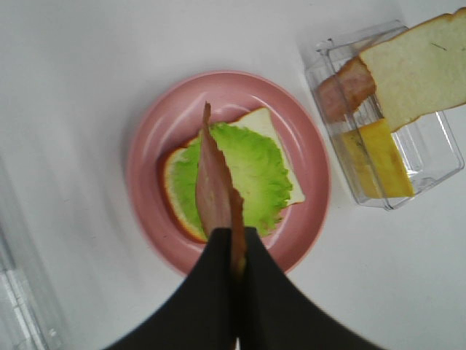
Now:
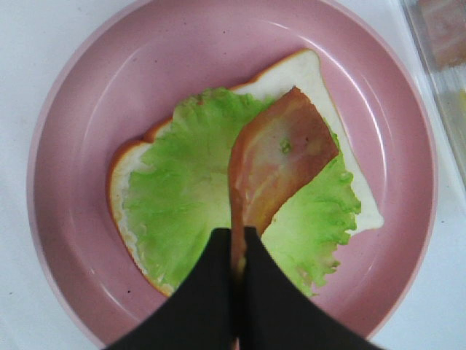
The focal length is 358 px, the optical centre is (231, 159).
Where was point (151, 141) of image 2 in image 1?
[186, 147]
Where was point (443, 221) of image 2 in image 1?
[339, 207]
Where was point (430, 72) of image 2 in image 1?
[326, 124]
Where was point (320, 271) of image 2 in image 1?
[272, 222]
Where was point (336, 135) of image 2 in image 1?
[279, 150]
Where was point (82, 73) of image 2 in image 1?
[154, 111]
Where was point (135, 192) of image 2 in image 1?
[178, 172]
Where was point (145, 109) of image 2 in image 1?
[179, 133]
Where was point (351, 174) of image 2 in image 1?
[287, 170]
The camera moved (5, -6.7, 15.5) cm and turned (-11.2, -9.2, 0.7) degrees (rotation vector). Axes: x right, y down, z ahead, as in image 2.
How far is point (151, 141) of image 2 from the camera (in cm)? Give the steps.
Same point in image 1: (186, 147)
Lens distortion: small
Without the rotation = (186, 147) rotated by (11.2, 9.2, -0.7) degrees = (243, 76)
Shift in x = 243 - 151 = 92 px
Pixels from centre = 243 - 231 = 12 px
Depth = (focal length * move right - pixels from centre * move ahead) / shift = (358 * 5 - 12 * 15.5) / 92 = (1790 - 186) / 92 = 1604 / 92 = 17.4 cm
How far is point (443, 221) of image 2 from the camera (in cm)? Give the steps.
Same point in image 1: (339, 207)
Lens distortion: small
Without the rotation = (339, 207) rotated by (11.2, 9.2, -0.7) degrees = (405, 136)
Shift in y = 136 - 221 = -85 px
Pixels from centre = 136 - 159 = -23 px
Depth = (focal length * move down - pixels from centre * move ahead) / shift = (358 * (-6.7) - (-23) * 15.5) / (-85) = (-2398.6 - (-356.5)) / (-85) = -2042.1 / (-85) = 24.0 cm
